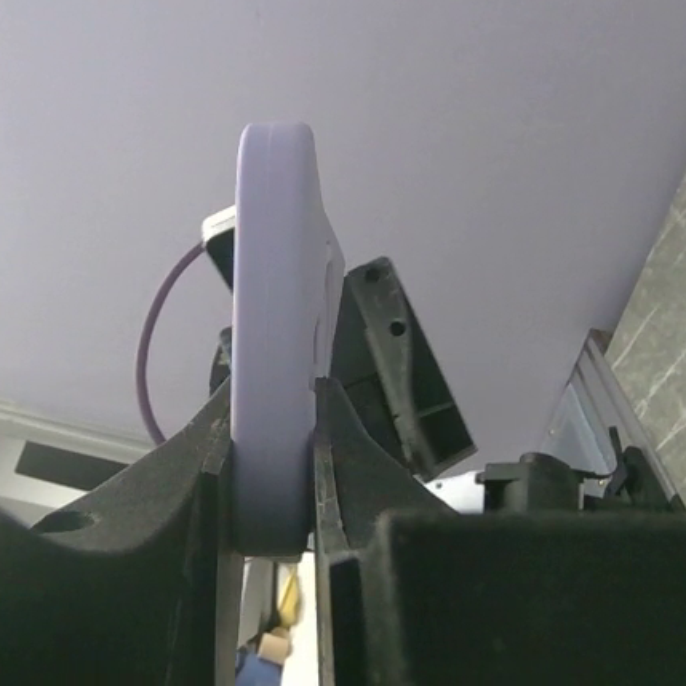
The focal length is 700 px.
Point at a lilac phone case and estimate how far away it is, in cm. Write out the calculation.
Position in the image: (277, 287)
Edges: (280, 553), (293, 123)
Size in the image = sqrt((293 - 280)^2 + (553 - 123)^2) = 430 px
True size: about 7.0 cm
Depth = focal length * true size / size in the image = 700 * 7.0 / 430 = 11.4 cm
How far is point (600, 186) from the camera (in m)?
0.743
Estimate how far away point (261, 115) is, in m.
0.753
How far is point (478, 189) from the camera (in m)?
0.759
